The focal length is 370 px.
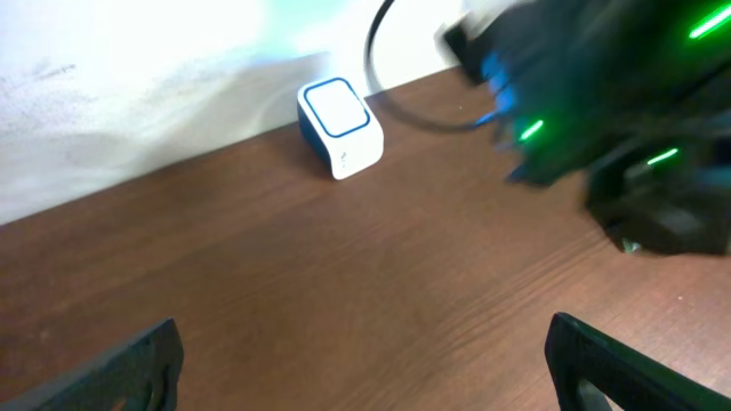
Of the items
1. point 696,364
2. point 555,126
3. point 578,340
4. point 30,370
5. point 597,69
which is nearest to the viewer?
point 578,340

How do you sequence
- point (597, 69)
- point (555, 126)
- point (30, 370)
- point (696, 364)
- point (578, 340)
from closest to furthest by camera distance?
point (578, 340) < point (597, 69) < point (555, 126) < point (30, 370) < point (696, 364)

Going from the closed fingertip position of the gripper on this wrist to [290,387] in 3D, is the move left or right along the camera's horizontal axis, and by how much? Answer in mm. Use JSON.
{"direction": "left", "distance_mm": 77}

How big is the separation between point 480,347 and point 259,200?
1.099 feet

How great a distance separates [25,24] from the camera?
334 mm

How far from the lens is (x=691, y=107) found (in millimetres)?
171

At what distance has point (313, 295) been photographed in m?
0.439

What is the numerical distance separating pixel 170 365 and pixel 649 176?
0.229 metres

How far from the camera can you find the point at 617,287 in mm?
481

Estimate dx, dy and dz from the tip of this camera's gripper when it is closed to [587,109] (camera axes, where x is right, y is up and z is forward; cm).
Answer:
(11.3, 8.3, 9.1)

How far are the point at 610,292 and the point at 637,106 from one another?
0.387 meters

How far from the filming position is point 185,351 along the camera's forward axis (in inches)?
15.38

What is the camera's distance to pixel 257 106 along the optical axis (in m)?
0.541

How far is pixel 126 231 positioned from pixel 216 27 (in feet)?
0.896

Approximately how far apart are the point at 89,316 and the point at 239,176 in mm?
240

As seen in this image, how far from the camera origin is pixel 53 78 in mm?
374

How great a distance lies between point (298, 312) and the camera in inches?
16.75

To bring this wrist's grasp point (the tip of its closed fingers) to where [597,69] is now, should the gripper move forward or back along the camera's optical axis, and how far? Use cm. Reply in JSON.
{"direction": "forward", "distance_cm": 7.9}

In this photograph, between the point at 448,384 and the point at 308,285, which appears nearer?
the point at 448,384

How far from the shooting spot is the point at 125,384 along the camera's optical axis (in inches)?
2.90

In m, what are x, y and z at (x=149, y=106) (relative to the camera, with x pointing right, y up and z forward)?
(-0.267, 0.123, 0.451)

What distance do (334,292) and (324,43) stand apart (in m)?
0.344

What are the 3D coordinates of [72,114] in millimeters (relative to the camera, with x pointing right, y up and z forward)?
(-329, 103, 410)

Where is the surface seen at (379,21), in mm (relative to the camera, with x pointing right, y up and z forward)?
(19, 266, 528)

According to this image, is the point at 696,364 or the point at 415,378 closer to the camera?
the point at 415,378

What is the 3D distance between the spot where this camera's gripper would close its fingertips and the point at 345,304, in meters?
0.351

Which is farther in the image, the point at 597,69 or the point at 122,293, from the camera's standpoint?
the point at 122,293
